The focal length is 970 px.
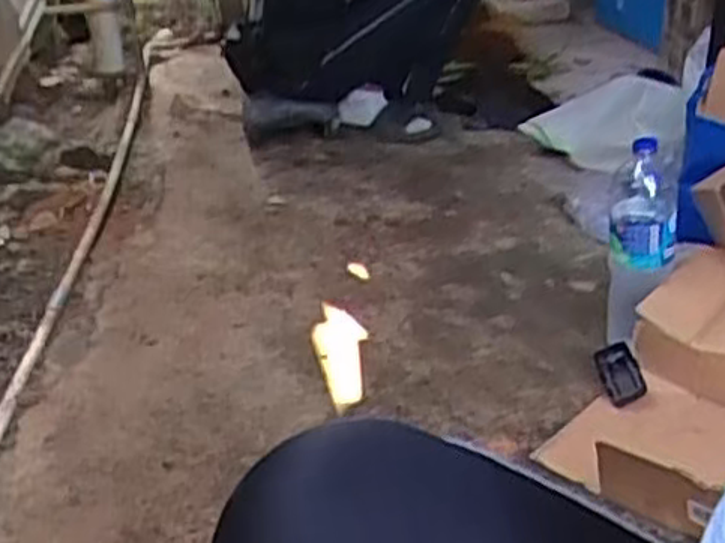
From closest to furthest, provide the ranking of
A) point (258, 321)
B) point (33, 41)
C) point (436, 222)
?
point (258, 321)
point (436, 222)
point (33, 41)

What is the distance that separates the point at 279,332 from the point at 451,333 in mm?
244

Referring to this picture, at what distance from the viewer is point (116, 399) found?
1.281 metres

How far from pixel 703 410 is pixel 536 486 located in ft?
2.700

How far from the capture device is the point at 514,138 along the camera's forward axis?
6.151 feet

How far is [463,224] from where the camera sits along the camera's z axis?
1647 mm

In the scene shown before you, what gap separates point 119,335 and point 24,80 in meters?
1.152

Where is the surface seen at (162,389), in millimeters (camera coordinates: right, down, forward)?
(-269, 159, 1303)

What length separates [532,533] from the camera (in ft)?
1.409

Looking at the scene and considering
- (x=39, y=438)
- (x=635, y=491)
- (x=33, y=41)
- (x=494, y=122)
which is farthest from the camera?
(x=33, y=41)

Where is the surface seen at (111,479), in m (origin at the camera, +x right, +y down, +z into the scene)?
(-0.297, 0.247, 1.143)

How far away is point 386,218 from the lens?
1.689 m

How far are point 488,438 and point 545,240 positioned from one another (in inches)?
20.11

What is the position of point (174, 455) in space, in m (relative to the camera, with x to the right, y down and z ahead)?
(-0.228, 0.224, 1.176)

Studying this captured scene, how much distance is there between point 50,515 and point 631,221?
775 millimetres

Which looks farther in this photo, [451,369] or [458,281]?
[458,281]

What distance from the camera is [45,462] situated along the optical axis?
1.174 metres

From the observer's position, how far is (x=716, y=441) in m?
1.157

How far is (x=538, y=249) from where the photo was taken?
1.572m

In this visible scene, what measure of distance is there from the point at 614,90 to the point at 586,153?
0.150m

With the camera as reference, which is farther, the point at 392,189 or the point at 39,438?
the point at 392,189

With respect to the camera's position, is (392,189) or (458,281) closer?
(458,281)

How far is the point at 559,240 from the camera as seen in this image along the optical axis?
1.583 meters
